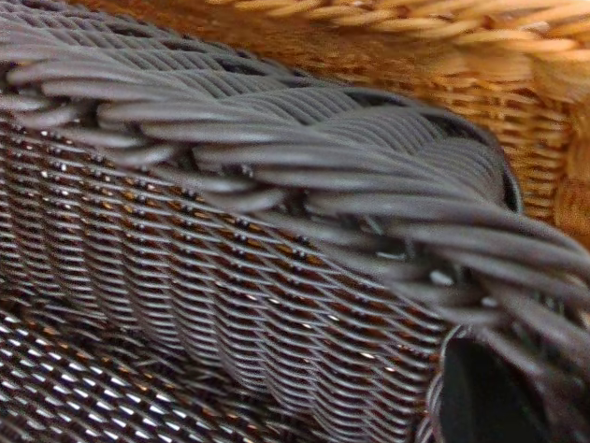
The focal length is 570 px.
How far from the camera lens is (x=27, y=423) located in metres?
0.269

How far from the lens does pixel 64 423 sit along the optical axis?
268 mm

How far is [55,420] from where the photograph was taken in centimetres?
26.9

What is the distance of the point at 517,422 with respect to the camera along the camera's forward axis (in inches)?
3.63

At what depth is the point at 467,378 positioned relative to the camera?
106 mm

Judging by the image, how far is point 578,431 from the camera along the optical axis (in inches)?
3.61
